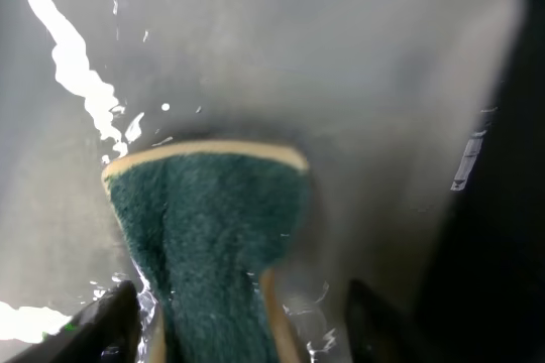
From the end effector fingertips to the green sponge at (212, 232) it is two centimetres.
